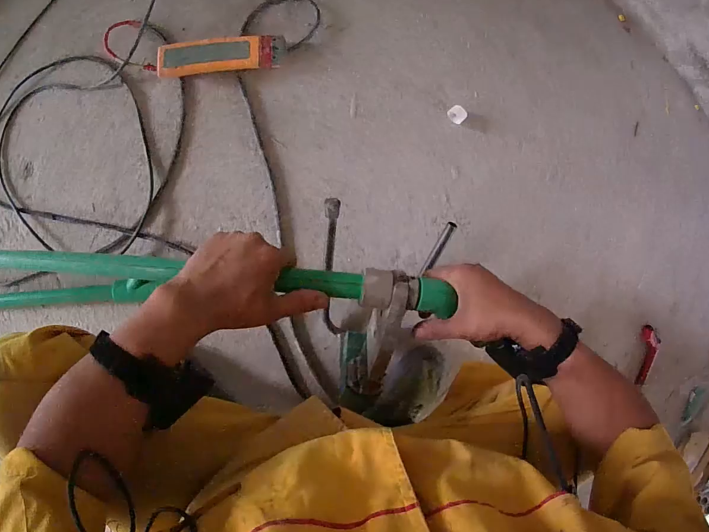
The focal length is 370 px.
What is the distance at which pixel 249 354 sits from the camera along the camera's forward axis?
57.4cm

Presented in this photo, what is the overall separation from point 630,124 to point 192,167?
910 mm

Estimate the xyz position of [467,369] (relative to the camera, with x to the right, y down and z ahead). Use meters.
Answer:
(0.176, 0.159, 0.535)

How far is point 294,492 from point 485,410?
11.89 inches

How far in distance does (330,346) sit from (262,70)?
1.517 ft

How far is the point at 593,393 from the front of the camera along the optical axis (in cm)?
27.8

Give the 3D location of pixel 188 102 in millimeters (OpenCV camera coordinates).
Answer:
(-257, -260, 489)

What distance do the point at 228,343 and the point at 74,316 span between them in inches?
11.58

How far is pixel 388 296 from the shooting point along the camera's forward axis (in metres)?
0.348

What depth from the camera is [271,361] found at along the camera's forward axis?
0.575 metres

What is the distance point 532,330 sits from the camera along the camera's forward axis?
1.045 ft

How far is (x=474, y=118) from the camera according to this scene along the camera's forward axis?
0.569m

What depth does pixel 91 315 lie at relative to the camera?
1.658 feet

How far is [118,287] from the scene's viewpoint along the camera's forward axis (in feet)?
1.598

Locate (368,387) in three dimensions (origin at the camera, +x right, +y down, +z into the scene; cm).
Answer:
(1.8, 15.1, 44.1)

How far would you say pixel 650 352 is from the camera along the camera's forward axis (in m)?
0.729
